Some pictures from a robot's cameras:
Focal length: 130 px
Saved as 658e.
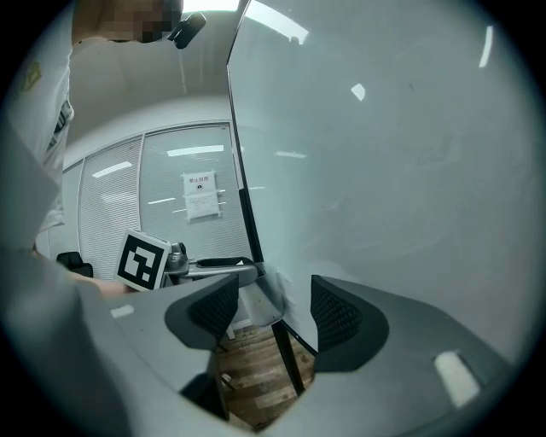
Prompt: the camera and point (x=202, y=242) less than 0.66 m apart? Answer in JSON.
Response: {"value": false}

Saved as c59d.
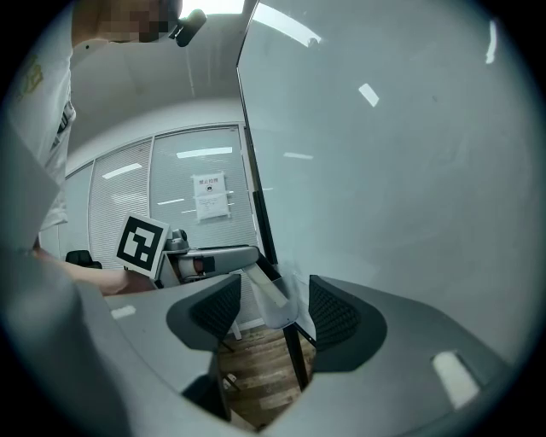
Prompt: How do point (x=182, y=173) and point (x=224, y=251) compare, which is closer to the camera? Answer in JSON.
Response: {"value": "point (x=224, y=251)"}

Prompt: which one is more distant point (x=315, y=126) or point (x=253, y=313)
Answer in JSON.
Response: {"value": "point (x=253, y=313)"}

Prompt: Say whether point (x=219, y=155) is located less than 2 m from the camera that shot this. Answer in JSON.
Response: {"value": true}

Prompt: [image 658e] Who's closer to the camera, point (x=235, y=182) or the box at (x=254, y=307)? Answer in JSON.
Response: {"value": "box at (x=254, y=307)"}

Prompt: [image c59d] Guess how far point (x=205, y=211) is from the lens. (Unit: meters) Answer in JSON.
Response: {"value_m": 1.159}

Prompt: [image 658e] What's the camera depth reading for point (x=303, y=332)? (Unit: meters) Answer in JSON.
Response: {"value_m": 0.168}

